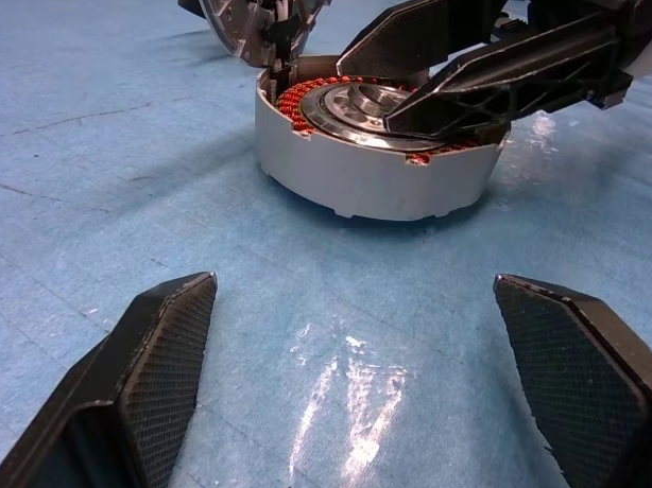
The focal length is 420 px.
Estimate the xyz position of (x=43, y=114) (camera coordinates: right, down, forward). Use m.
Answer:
(-0.122, -0.056, 0.177)

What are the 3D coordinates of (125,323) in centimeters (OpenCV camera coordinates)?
(-3.5, 1.4, 7.2)

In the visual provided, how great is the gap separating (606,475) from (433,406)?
0.039m

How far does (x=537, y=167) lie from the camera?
0.672ft

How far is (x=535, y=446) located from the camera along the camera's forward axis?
0.308ft

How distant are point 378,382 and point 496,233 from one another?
83 mm

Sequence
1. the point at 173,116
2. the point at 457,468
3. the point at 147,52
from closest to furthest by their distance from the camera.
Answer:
1. the point at 457,468
2. the point at 173,116
3. the point at 147,52

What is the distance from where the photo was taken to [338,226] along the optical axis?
146 mm

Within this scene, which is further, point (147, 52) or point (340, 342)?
point (147, 52)

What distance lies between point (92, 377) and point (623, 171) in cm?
25.1

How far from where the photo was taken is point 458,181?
0.133 metres

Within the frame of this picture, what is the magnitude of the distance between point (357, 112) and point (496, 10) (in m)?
0.074

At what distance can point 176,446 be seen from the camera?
78 millimetres

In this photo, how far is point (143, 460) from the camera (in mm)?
63

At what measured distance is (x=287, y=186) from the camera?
140 mm

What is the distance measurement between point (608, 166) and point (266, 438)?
0.224 m

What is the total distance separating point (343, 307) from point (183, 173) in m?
0.084

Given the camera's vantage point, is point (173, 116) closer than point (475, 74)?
No

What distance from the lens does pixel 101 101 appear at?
7.65 inches

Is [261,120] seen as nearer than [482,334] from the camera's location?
No

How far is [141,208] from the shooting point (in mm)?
138

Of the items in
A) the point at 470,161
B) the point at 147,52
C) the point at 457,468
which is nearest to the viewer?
the point at 457,468

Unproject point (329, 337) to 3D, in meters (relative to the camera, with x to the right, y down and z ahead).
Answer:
(0.001, 0.025, 0.109)
